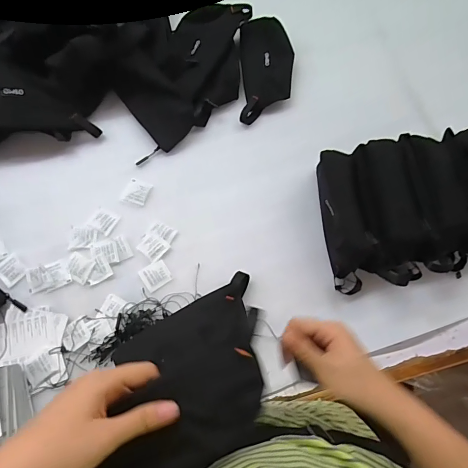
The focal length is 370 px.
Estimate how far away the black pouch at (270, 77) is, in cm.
67.2
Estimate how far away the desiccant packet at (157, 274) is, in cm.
55.9
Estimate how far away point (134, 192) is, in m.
0.603
